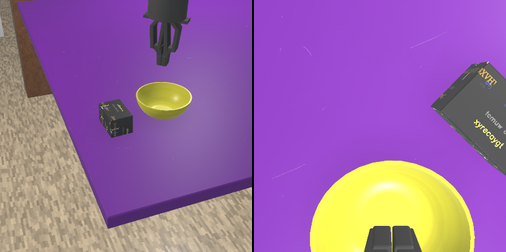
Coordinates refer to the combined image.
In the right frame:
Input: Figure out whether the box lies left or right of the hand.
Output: Right for the box.
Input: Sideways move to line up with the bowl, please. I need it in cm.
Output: About 0.5 centimetres to the right, I think.
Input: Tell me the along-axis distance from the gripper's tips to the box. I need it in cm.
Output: Estimated 10.5 centimetres.
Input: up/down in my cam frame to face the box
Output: Direction: up.
